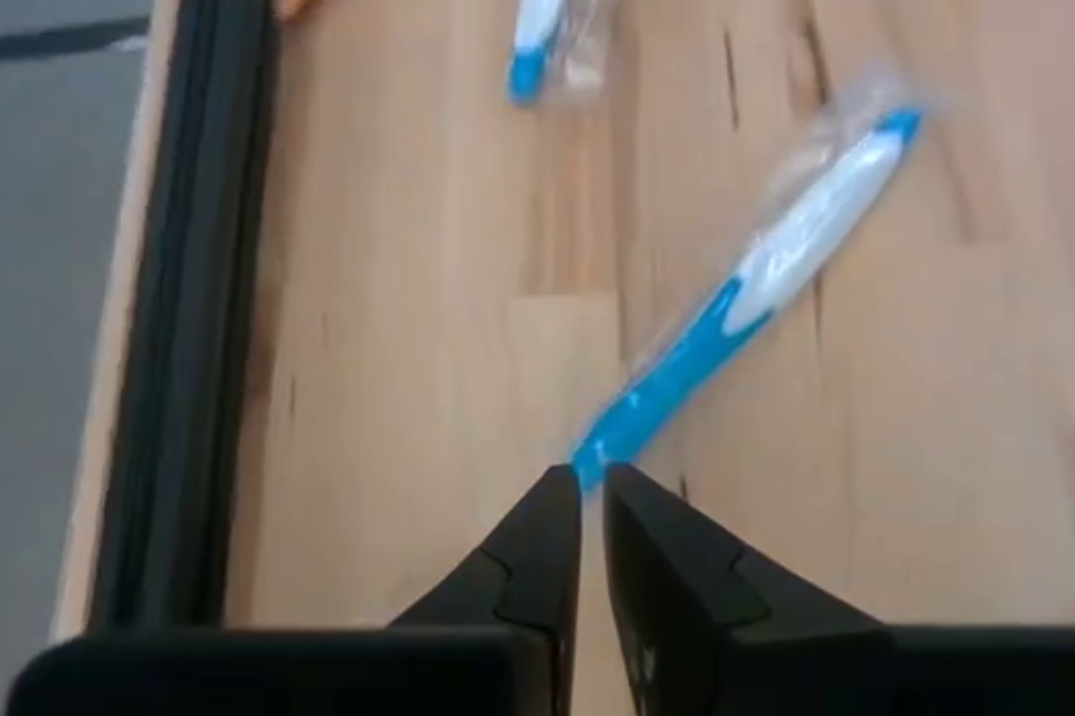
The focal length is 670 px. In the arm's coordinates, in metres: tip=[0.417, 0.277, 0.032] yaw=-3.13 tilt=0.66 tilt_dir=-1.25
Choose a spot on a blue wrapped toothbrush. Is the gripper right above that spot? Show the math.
Blue wrapped toothbrush: pixel (756, 287)
Spot straight below the gripper: (619, 507)
Offset right in the image: about 0.033 m
Offset up in the image: about 0.047 m
Image right, in the arm's axes = (cos(yaw), sin(yaw)) = (cos(-3.13), sin(-3.13)) = (-1.000, -0.012)
Image up, in the arm's axes = (-sin(yaw), cos(yaw)) = (0.012, -1.000)
Move = offset right * image right + offset up * image up = 0.033 * (-1.000, -0.012) + 0.047 * (0.012, -1.000) = (-0.032, -0.047) m
New position = tip + move = (0.417, 0.277) + (-0.032, -0.047) = (0.385, 0.230) m
Distance to move = sqrt((-0.032)^2 + (-0.047)^2) = 0.057 m
Lined up (within 0.02 m)? 0.057 >= 0.02, so no
